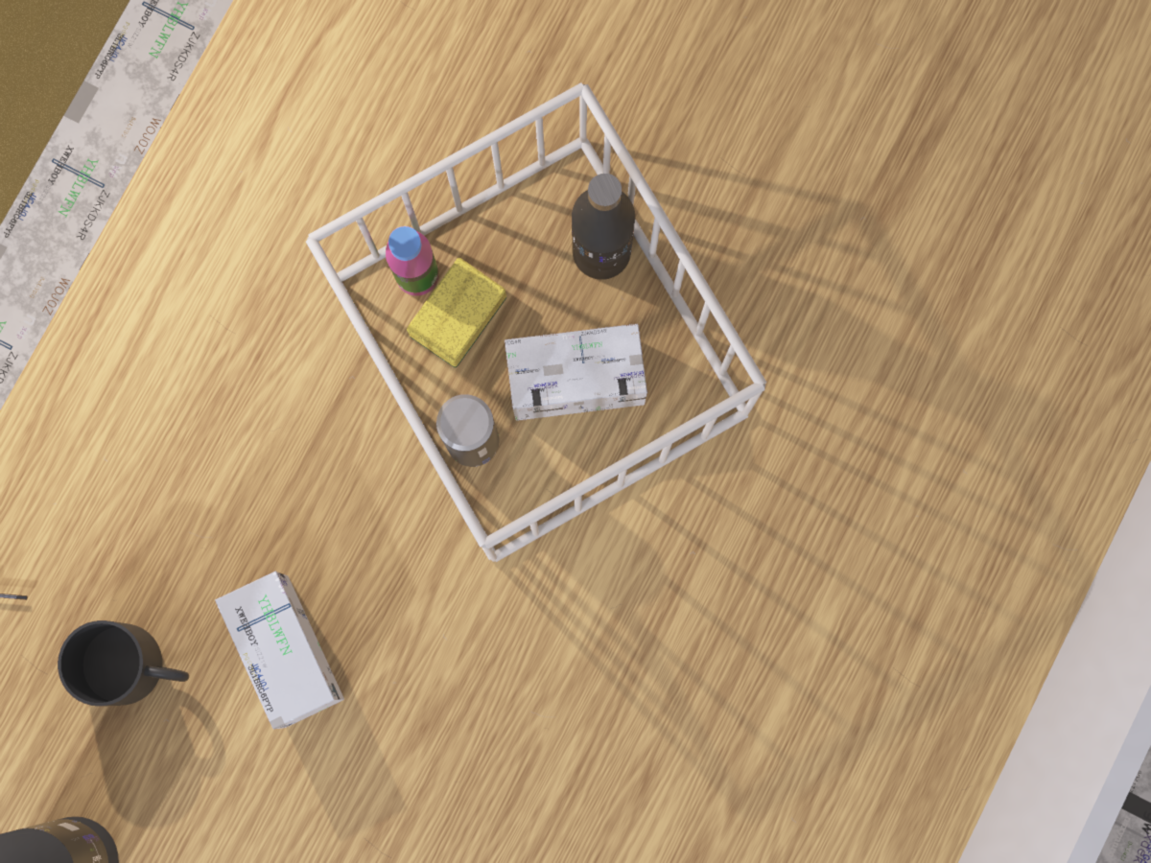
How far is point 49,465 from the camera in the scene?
72.40 inches

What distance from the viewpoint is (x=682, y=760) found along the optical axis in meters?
1.797

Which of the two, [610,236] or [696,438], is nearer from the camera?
[610,236]

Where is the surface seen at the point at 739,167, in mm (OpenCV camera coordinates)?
(168, -270, 1880)

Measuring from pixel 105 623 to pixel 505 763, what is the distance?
15.95 inches

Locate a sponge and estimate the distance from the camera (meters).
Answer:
(457,313), 1.823 meters

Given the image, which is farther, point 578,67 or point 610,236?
point 578,67

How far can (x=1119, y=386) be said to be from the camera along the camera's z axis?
1.848 meters

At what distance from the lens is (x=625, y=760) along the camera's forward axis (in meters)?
1.797

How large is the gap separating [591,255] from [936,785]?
2.020ft

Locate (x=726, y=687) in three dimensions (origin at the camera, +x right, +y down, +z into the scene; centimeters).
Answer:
(14.8, 25.1, 180.7)

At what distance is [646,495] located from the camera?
1833 millimetres

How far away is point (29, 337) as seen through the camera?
97.76 inches

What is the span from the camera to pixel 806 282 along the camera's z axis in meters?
1.863

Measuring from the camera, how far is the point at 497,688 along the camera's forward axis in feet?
5.929

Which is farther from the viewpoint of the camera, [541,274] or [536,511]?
[541,274]

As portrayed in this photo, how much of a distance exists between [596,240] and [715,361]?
0.666 feet

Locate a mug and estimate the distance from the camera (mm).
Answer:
[112, 664], 1807 mm

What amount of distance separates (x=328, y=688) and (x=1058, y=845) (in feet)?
2.217
